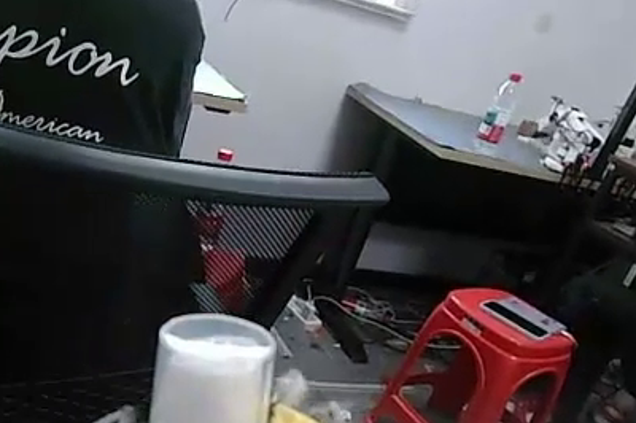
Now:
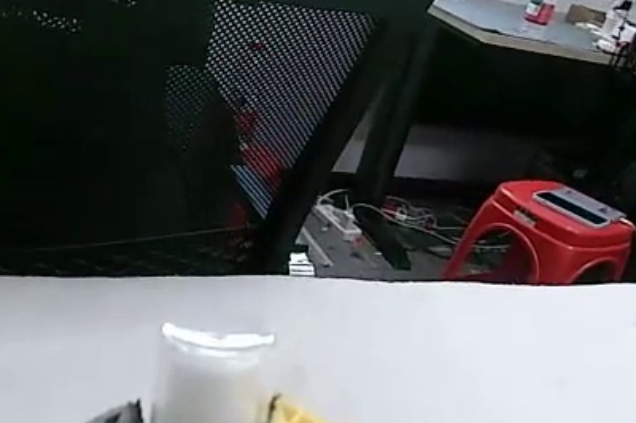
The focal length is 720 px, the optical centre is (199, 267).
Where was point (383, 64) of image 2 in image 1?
[318, 246]
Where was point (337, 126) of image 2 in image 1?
[278, 292]
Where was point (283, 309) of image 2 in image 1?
out of view
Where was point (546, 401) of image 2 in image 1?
out of view
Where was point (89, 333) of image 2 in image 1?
out of view
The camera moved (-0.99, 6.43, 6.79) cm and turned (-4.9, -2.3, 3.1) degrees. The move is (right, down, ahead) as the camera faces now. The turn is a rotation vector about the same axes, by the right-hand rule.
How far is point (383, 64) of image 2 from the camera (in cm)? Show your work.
Same point in image 1: (318, 246)
Lens distortion: small
Corrected for the turn = (318, 246) rotated by (4.9, 2.3, -3.1) degrees = (346, 176)
Parallax in y = 176 - 64 = 112 px
Pixels from centre = 176 - 267 = -91 px
Depth = (focal length * move down - pixels from centre * move ahead) / parallax = (720 * 6.43 - (-91) * 6.79) / 112 = (4629.6 - (-617.89)) / 112 = 5247.49 / 112 = 46.9 cm
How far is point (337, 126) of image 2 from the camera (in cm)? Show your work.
Same point in image 1: (278, 292)
Lens distortion: small
Corrected for the turn = (278, 292) rotated by (4.9, 2.3, -3.1) degrees = (307, 225)
Parallax in y = 225 - 126 = 99 px
Pixels from centre = 225 - 267 = -42 px
Depth = (focal length * move down - pixels from centre * move ahead) / parallax = (720 * 6.43 - (-42) * 6.79) / 99 = (4629.6 - (-285.18)) / 99 = 4914.78 / 99 = 49.6 cm
